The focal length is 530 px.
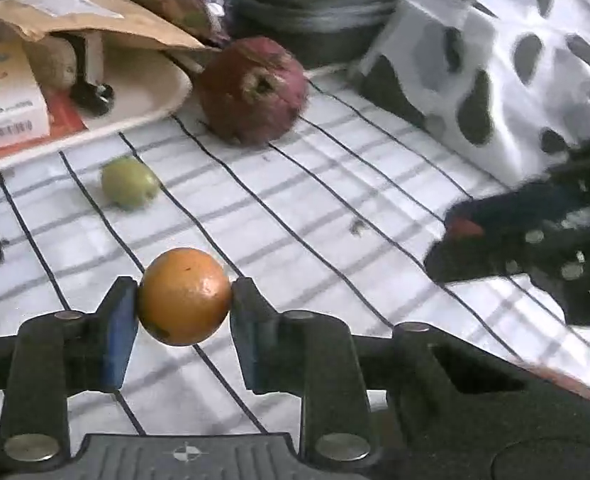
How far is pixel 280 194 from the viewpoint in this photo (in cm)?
34.5

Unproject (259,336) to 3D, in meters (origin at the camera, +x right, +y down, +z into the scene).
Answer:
(-0.007, 0.021, 0.112)

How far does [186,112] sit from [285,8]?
0.123m

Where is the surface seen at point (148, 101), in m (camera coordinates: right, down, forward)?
(-0.113, -0.107, 0.388)

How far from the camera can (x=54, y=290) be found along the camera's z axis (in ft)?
0.846

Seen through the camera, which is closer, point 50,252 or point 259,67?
point 50,252

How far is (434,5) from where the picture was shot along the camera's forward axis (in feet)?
1.365

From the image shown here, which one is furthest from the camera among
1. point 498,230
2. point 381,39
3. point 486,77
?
point 381,39

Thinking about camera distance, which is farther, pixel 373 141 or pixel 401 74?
pixel 401 74

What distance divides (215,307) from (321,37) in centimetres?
33.4

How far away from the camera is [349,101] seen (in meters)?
0.446

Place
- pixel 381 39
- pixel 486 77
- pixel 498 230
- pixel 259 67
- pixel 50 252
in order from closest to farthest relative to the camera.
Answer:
1. pixel 498 230
2. pixel 50 252
3. pixel 259 67
4. pixel 486 77
5. pixel 381 39

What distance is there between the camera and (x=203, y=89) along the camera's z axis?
0.352m

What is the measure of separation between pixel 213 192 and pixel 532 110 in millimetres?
276

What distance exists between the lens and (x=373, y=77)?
0.447m

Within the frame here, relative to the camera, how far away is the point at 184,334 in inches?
5.48

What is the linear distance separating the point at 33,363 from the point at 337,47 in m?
0.405

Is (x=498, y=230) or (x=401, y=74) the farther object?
(x=401, y=74)

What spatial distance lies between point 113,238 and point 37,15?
165 millimetres

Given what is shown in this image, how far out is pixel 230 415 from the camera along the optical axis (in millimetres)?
230

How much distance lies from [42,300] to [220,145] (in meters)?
0.175

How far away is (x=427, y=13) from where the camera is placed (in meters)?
0.416

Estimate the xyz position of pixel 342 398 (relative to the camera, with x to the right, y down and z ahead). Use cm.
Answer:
(0.8, 2.4, 7.9)
